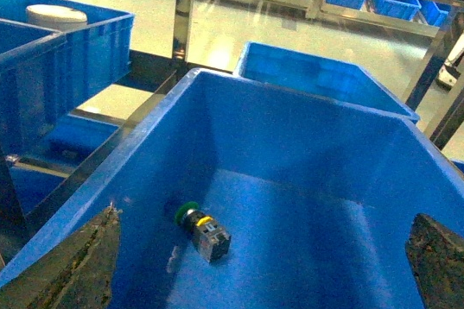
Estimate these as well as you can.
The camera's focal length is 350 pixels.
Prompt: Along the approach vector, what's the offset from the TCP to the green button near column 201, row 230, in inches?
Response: About 9.3 inches

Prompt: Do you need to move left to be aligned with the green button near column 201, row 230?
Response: Yes

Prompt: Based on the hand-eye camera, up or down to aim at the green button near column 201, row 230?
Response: Down

